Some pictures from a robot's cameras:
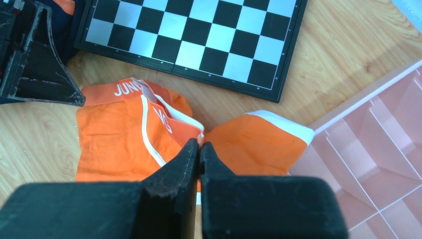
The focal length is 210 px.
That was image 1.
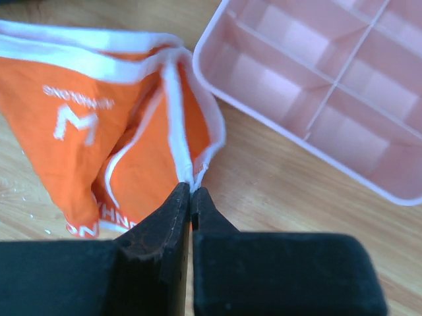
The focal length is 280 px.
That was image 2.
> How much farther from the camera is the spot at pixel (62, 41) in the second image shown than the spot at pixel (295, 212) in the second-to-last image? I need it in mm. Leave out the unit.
168
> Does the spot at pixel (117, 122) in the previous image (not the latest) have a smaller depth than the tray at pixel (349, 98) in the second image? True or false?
False.
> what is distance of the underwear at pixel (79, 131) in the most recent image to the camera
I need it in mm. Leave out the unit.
208
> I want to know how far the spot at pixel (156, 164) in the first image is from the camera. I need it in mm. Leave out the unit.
309
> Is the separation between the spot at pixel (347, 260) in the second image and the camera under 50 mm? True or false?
True.
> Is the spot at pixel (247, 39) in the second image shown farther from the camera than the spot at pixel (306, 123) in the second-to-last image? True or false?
False.
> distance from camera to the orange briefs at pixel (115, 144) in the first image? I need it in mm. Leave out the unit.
322
